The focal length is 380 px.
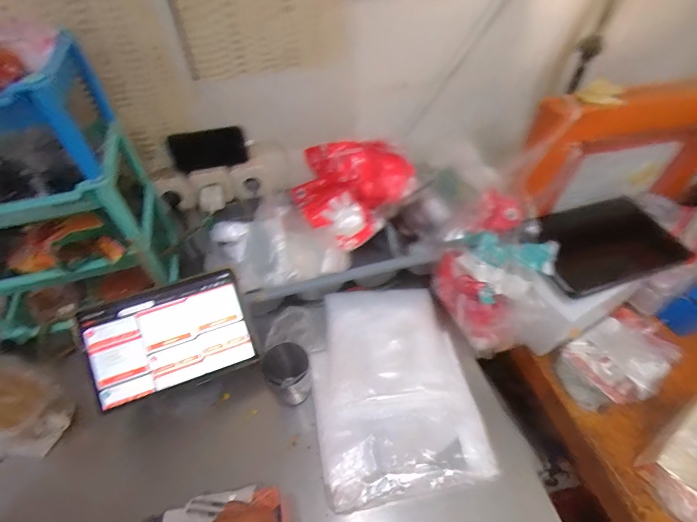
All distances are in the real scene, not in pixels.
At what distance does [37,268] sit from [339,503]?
624 millimetres

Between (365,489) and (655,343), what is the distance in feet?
1.63

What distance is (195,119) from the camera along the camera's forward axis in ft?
2.49

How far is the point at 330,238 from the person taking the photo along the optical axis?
2.514 feet

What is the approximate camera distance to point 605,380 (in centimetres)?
62.2

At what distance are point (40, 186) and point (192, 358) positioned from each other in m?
0.38

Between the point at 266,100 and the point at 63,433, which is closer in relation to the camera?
the point at 63,433

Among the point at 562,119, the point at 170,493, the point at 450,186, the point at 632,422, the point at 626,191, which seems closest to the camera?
the point at 562,119

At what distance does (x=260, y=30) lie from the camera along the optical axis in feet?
2.26

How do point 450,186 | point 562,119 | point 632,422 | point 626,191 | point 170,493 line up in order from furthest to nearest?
point 450,186 > point 626,191 > point 632,422 > point 170,493 > point 562,119

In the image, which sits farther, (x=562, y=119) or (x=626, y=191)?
(x=626, y=191)

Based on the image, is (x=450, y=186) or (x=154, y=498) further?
(x=450, y=186)

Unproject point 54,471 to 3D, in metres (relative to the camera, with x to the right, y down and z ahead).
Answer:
(-0.457, 0.327, 0.583)

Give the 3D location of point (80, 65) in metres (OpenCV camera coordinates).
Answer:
(-0.408, -0.298, 0.572)

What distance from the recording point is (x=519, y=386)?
1.19 m

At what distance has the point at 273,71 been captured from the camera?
29.33 inches

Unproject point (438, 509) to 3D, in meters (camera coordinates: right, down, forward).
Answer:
(0.131, 0.362, 0.546)

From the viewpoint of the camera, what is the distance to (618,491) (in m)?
0.57

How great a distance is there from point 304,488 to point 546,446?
91.5cm

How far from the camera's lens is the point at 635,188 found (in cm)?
75.0

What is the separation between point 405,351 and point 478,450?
0.616 feet

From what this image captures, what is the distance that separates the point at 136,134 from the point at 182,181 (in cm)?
12.6

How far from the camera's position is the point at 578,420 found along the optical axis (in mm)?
648
